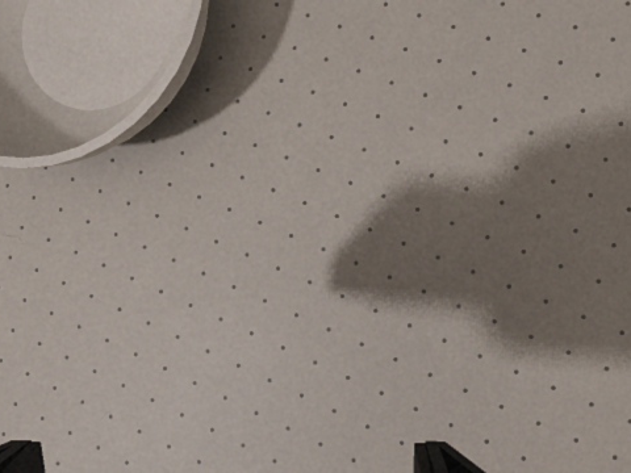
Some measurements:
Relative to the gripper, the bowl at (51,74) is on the left.
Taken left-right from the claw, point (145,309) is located 1.9 in left.
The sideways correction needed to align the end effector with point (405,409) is 1.6 in right.
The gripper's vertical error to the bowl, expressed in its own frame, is 3.0 in up.
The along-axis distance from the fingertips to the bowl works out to 4.3 in.
